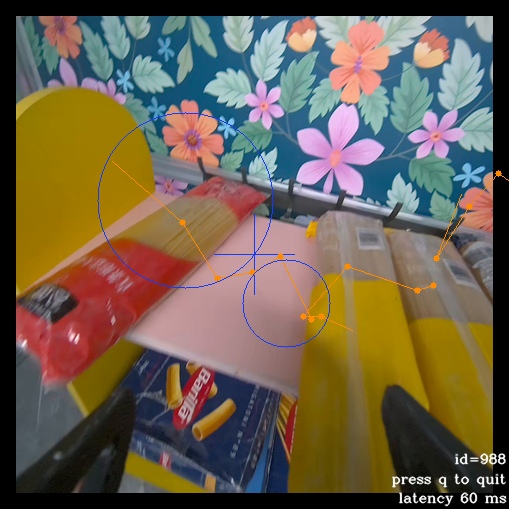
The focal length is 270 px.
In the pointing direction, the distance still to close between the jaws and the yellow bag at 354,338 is 0.070 m.
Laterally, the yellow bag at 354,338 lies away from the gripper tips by 0.066 m to the right.
